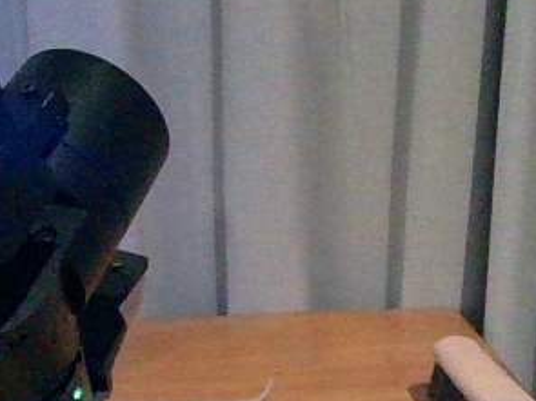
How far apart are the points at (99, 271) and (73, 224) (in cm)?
2.4
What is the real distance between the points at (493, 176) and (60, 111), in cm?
57.3
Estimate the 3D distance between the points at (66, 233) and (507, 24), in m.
0.587
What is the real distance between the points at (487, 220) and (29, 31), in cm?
49.8
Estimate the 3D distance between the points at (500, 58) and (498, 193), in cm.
13.0
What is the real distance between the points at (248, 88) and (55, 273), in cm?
56.1
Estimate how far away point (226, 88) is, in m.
0.746
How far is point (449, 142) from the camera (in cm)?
75.1
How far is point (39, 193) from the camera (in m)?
0.215
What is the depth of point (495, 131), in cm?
69.8
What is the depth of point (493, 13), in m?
0.674
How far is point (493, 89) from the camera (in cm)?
70.0
